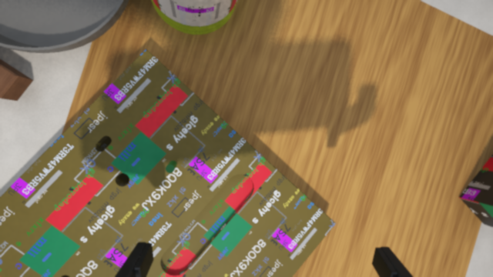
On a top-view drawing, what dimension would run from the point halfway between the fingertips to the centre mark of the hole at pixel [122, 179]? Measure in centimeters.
7.8
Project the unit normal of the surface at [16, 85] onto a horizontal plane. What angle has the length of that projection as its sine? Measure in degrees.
89
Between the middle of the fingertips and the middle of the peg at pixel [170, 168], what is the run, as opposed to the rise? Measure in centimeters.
5.7
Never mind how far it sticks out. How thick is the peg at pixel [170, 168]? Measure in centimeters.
0.5
